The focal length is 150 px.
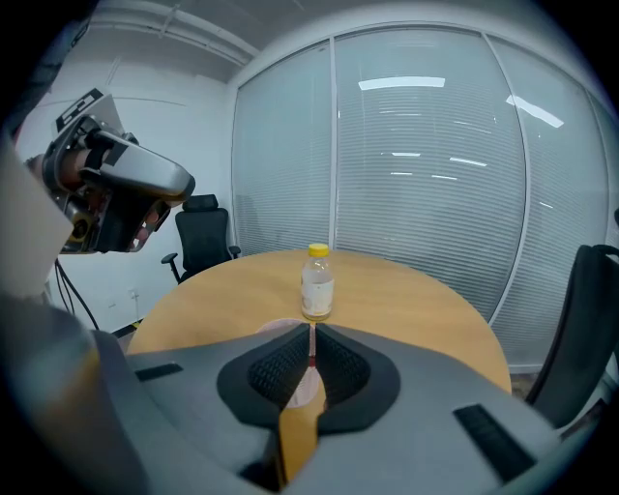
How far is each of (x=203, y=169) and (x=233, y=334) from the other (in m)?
1.684

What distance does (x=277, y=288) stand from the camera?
45.1cm

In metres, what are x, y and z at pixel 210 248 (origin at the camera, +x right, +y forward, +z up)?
(-1.017, 1.308, -0.008)

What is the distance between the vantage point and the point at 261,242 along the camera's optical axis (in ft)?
4.249

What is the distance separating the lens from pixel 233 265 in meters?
0.622

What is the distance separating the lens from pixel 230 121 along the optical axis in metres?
1.137

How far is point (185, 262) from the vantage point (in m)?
1.188

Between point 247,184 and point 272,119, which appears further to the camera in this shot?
point 247,184

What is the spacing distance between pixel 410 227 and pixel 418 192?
0.182 m

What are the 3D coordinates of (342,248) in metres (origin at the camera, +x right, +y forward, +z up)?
(0.200, 0.904, -0.005)

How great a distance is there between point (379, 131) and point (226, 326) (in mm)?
1031

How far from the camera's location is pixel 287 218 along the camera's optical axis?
1075 mm

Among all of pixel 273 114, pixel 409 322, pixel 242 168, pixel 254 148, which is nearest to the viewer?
pixel 409 322

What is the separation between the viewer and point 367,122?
2.061ft

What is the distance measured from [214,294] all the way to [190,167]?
1506mm

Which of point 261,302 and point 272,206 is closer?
point 261,302

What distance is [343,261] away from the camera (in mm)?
711

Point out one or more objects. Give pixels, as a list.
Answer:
- pen (310,360)
- holder (273,325)
